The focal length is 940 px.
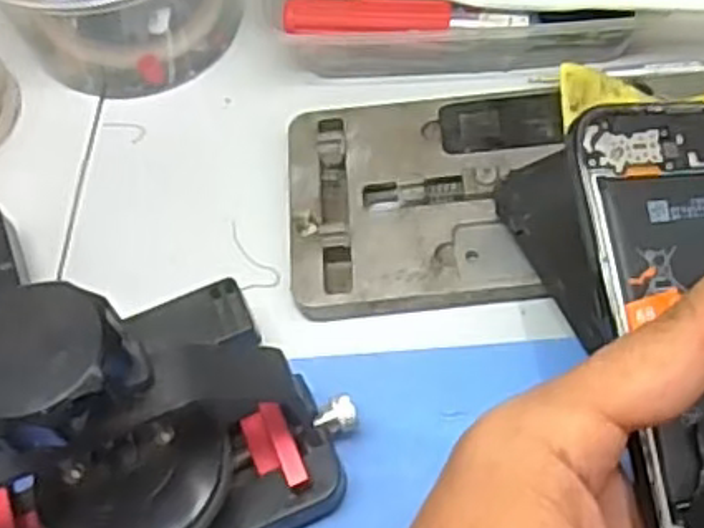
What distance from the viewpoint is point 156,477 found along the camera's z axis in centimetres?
26.8

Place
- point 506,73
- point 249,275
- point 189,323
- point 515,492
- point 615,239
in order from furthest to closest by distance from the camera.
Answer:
1. point 506,73
2. point 249,275
3. point 189,323
4. point 615,239
5. point 515,492

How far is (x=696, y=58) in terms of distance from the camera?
1.245 ft

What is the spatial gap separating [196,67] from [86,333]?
8.57 inches

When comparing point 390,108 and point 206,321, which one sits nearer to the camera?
point 206,321

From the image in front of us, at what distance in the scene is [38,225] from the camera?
38.1 cm

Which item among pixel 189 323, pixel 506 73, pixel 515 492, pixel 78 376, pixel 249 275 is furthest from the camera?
pixel 506 73

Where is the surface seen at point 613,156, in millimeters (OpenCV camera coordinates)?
(72, -29, 250)

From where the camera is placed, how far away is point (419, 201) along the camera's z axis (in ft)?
1.147

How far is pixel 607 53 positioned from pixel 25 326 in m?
0.267

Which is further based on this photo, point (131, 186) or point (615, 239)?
point (131, 186)

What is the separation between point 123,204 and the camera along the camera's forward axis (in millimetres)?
387

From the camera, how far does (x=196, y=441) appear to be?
272 mm

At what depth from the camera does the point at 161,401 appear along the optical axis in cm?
24.7

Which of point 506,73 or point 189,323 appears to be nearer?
point 189,323

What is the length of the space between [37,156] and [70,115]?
0.077ft

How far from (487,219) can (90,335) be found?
168mm

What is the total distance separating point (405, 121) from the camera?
0.374 m

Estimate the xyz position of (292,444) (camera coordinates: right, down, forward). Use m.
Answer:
(-0.018, 0.056, 0.289)

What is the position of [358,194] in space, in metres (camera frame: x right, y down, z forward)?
(0.003, -0.026, 0.358)

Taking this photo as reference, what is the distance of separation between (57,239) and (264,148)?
88 millimetres

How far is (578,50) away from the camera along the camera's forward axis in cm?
39.1

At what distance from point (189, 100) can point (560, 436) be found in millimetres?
263
